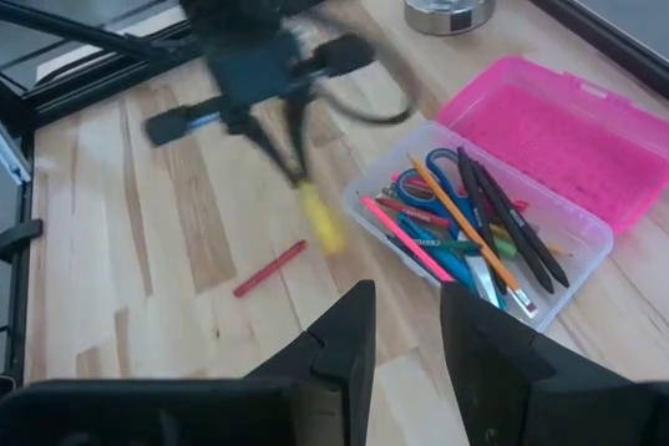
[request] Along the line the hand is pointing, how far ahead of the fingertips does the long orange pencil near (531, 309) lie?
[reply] 0.195m
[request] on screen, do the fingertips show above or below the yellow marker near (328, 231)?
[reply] below
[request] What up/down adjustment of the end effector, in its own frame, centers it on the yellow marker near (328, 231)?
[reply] down 0.096m
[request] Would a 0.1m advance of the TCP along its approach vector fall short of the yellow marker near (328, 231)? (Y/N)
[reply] Y
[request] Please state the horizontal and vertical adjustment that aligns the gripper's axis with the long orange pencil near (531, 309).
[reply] right 0.123m and down 0.126m
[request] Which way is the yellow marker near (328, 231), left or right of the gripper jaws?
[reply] left
